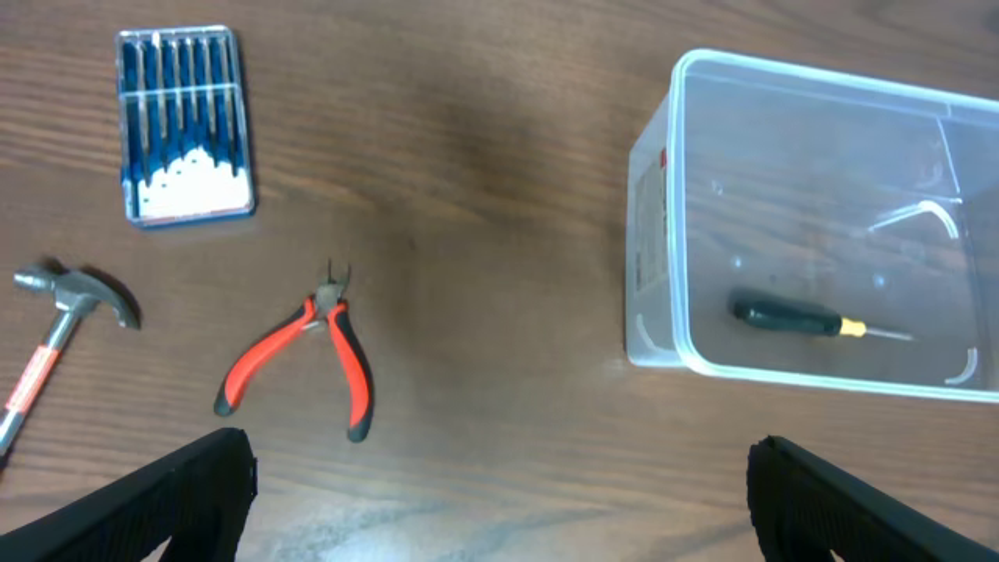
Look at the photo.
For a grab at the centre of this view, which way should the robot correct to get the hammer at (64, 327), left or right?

left

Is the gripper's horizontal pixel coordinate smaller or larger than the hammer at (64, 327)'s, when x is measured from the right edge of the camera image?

smaller

